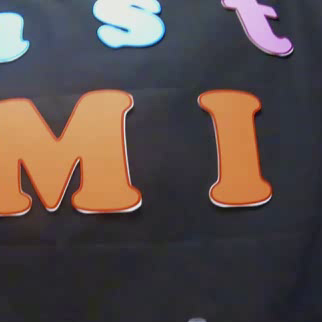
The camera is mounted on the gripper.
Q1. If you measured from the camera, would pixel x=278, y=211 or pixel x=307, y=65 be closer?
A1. pixel x=278, y=211

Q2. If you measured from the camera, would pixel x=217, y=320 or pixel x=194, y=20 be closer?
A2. pixel x=217, y=320

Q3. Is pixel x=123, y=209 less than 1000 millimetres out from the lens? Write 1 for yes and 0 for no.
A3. 1

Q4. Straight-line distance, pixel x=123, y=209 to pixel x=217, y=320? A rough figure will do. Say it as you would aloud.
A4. three hundred seventy millimetres

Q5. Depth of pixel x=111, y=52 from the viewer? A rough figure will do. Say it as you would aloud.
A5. eight hundred fifteen millimetres

